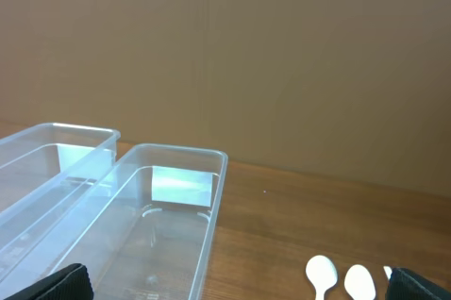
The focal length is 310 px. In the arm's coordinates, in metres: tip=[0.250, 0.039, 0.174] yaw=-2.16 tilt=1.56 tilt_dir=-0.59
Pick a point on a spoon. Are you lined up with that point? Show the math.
Spoon: at (322, 274)
Spot straight below the gripper: below the picture
Offset right in the picture ≈ 0.116 m
Offset up in the picture ≈ 0.208 m
Picture right, in the arm's axes = (cos(yaw), sin(yaw)) = (cos(-2.16), sin(-2.16)) = (-0.556, -0.831)
Picture up, in the arm's axes = (-sin(yaw), cos(yaw)) = (0.831, -0.556)
Move = offset right × picture right + offset up × picture up = 0.116 × (-0.556, -0.831) + 0.208 × (0.831, -0.556) = (0.108, -0.212) m
Target = tip + move = (0.250, 0.039) + (0.108, -0.212) = (0.358, -0.173) m
Length of the move = √(0.108² + (-0.212)²) = 0.238 m
Lined up (within 0.02 m)? 0.238 ≥ 0.02, so no
